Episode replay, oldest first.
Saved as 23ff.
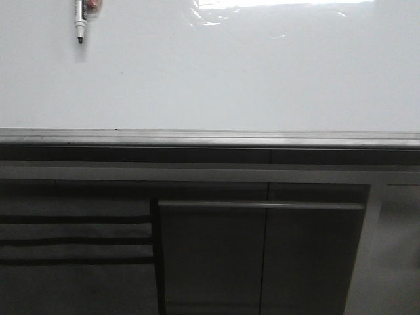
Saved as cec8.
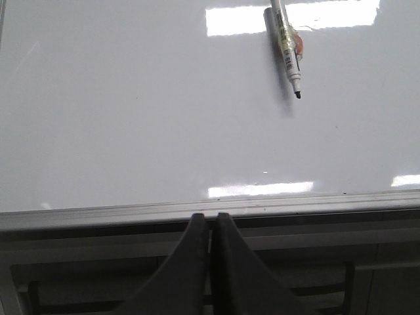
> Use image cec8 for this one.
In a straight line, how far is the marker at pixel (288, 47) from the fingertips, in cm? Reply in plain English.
About 29.2 centimeters straight-line.
